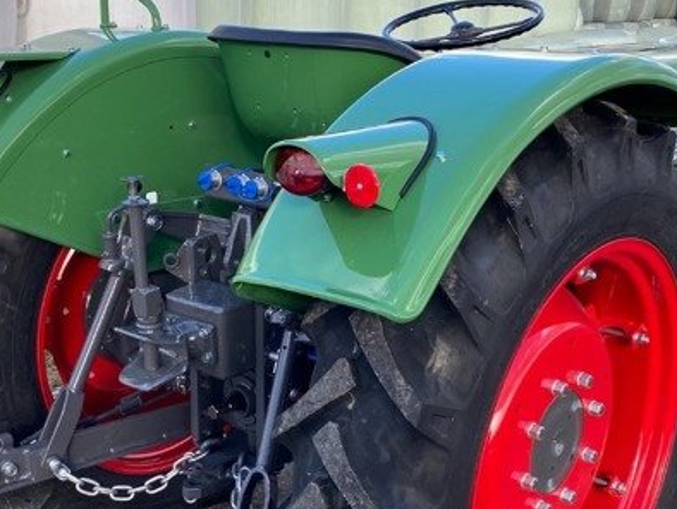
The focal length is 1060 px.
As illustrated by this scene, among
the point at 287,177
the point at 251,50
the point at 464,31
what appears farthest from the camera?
the point at 464,31

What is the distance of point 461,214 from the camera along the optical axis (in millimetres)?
1597

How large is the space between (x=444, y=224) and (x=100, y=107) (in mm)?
1019

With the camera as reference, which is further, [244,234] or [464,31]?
[464,31]

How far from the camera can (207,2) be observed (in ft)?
18.8

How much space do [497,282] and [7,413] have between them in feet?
4.20

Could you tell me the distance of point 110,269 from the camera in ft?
7.20

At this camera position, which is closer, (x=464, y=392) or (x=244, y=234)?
(x=464, y=392)

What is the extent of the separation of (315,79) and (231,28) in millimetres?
208

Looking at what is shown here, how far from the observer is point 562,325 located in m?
2.09

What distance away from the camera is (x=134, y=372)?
2135mm

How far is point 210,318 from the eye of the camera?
213cm

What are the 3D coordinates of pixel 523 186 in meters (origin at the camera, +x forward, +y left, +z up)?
(1.75, -0.30, 0.11)

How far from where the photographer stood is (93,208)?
7.66 feet

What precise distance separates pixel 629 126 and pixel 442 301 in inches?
21.9

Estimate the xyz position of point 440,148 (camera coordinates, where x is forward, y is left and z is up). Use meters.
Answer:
(1.67, -0.16, 0.16)

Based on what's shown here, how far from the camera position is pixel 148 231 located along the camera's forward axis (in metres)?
2.33

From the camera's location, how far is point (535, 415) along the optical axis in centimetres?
204

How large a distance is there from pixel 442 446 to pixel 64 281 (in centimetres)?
131

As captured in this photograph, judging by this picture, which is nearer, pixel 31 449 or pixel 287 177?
pixel 287 177

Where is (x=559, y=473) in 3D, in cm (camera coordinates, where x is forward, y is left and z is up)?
(213, -45, -45)

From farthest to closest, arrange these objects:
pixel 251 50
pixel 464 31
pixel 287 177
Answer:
pixel 464 31 > pixel 251 50 > pixel 287 177

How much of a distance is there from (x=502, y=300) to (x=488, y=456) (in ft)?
1.40
